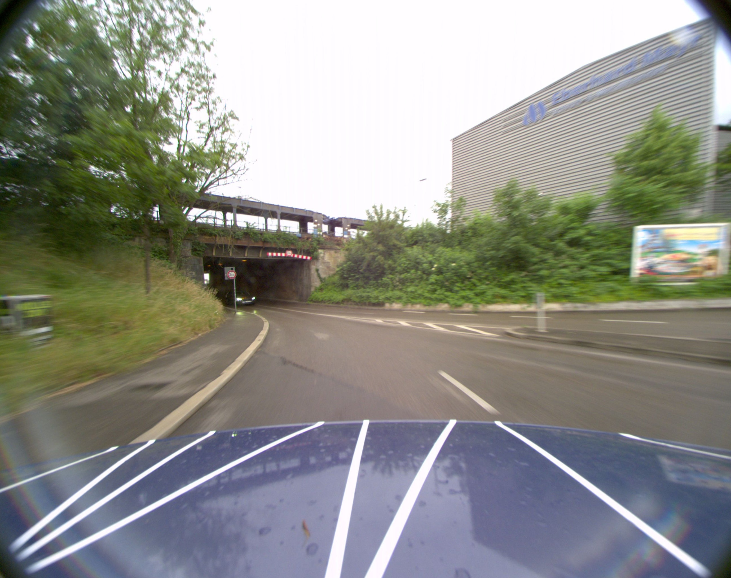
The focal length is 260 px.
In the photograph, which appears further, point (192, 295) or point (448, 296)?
point (448, 296)

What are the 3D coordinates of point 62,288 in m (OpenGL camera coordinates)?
(-8.23, 0.11, -6.95)

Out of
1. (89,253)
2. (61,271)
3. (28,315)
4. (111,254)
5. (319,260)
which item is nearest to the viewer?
(28,315)

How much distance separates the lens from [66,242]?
8.71 meters

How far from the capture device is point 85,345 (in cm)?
510

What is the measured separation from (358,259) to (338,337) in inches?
590

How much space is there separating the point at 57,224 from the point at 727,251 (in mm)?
29852

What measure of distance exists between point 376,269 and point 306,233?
8648 mm

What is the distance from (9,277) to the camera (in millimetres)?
6535

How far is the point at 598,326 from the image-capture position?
30.0 feet

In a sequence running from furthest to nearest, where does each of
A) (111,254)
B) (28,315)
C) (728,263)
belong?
(728,263), (111,254), (28,315)

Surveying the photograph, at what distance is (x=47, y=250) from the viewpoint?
8.41m

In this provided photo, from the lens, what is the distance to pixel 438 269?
1664cm

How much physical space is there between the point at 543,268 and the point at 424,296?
6.57m

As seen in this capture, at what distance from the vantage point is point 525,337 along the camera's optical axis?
23.4ft

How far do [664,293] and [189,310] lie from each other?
20088 millimetres

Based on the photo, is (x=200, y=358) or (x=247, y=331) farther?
(x=247, y=331)

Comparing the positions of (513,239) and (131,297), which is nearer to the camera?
(131,297)

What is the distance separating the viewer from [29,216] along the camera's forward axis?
319 inches

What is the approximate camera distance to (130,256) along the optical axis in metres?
12.4

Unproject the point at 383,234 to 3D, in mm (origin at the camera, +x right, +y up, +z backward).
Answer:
(1280, 4331, -19467)

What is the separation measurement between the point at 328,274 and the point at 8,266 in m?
19.7

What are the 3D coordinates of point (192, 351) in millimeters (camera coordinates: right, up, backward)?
(-4633, -1584, -6821)
